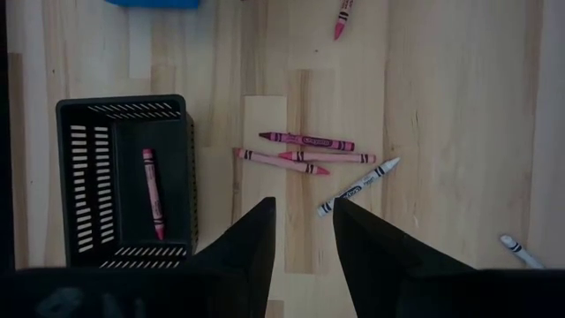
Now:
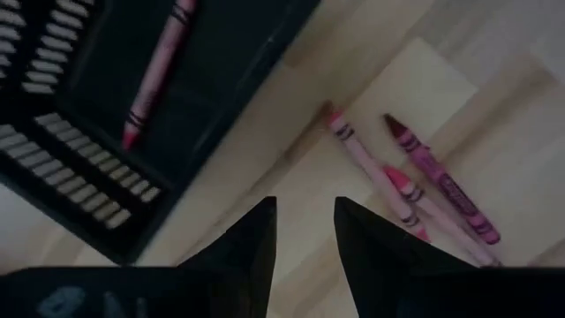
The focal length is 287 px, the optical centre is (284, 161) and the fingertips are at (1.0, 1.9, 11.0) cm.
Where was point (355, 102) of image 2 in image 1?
[244, 139]
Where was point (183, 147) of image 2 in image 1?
[186, 217]
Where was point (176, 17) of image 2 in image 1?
[147, 163]
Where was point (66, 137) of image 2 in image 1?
[132, 253]
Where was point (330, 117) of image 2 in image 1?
[237, 153]
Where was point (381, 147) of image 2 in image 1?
[269, 148]
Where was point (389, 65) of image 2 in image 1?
[244, 114]
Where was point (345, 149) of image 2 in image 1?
[255, 161]
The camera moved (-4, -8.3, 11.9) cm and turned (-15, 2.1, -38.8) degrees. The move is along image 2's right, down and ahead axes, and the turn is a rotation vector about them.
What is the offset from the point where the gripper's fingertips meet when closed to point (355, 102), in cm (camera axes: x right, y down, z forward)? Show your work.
In image 1: (244, 139)
Lens distortion: small
With the camera's turn undone = (244, 139) rotated by (15, -2.1, 38.8) degrees = (281, 40)
Shift in x = 281 - 355 = -74 px
Pixels from centre = 281 - 284 = -3 px
Depth = (focal length × move right - pixels from centre × move ahead) / shift = (287 × (-4) - (-3) × 11.9) / (-74) = (-1148 - (-35.7)) / (-74) = -1112.3 / (-74) = 15.0 cm
Right of the camera = (x - centre x) × depth / focal length = (355 - 284) × 15.0 / 287 = 3.7 cm
Down from the camera = (y - centre y) × depth / focal length = (102 - 161) × 15.0 / 287 = -3.1 cm
Offset = (right, down, depth) - fingertips = (3.7, -3.1, 15.0) - (1.0, 1.9, 11.0) = (2.7, -5.0, 4.0) cm
Between the fingers? no
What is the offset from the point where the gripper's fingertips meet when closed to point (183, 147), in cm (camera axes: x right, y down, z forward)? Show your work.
In image 1: (186, 217)
Lens distortion: small
With the camera's turn undone = (186, 217) rotated by (15, -2.1, 38.8) degrees = (184, 68)
Shift in y = 68 - 147 = -79 px
Pixels from centre = 68 - 161 = -93 px
Depth = (focal length × move down - pixels from centre × move ahead) / shift = (287 × (-8.3) - (-93) × 11.9) / (-79) = (-2382.1 - (-1106.7)) / (-79) = -1275.4 / (-79) = 16.1 cm
Right of the camera = (x - centre x) × depth / focal length = (183 - 284) × 16.1 / 287 = -5.7 cm
Down from the camera = (y - centre y) × depth / focal length = (147 - 161) × 16.1 / 287 = -0.8 cm
Offset = (right, down, depth) - fingertips = (-5.7, -0.8, 16.1) - (1.0, 1.9, 11.0) = (-6.7, -2.7, 5.1) cm
Between the fingers? no
